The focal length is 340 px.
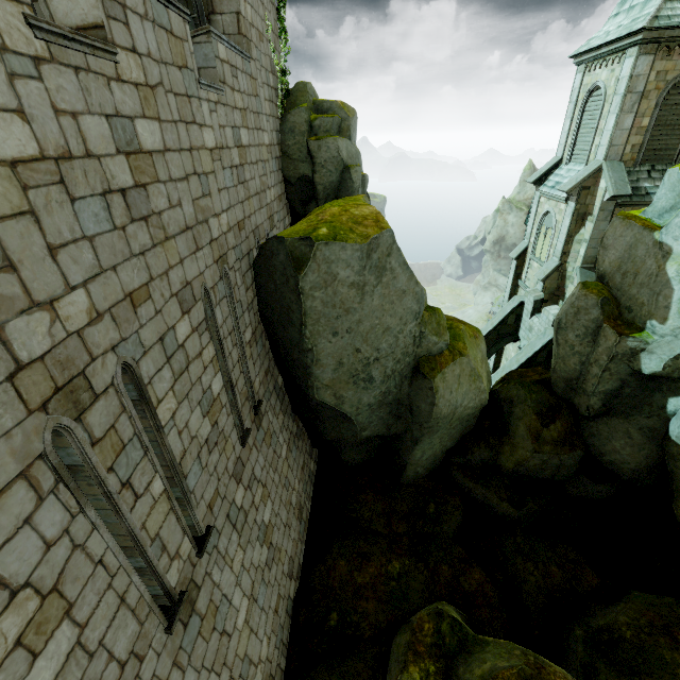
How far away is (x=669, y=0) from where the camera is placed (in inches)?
551

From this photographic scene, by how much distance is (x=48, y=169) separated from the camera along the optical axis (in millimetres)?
2900

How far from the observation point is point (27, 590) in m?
2.71

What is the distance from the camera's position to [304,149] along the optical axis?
1079 centimetres

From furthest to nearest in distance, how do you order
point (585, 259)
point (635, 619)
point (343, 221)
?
point (585, 259)
point (635, 619)
point (343, 221)

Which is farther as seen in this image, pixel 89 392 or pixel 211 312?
pixel 211 312

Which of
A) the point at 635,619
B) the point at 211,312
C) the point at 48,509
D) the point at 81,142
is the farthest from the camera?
the point at 635,619

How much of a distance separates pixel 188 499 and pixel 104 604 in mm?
1700

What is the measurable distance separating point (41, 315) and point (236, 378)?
4.43 meters

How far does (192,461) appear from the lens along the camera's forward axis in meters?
5.31

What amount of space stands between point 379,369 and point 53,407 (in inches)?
251

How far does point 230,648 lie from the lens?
590cm

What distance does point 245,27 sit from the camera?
7.73 meters

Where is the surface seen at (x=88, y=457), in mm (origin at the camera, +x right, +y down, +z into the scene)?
(-2445, 1142, 3309)

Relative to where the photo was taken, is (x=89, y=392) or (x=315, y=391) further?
(x=315, y=391)

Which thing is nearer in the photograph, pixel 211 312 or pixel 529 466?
pixel 211 312

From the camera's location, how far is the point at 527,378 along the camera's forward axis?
11672 millimetres

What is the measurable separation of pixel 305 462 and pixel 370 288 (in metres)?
7.13

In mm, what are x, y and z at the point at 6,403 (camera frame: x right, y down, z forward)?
(-2512, 477, 2564)

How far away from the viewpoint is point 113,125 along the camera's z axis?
365 centimetres

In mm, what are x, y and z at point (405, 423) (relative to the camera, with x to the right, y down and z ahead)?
(1859, 2373, 9672)

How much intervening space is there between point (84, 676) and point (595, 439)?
38.7 feet

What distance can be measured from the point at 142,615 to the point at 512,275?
26.1 meters
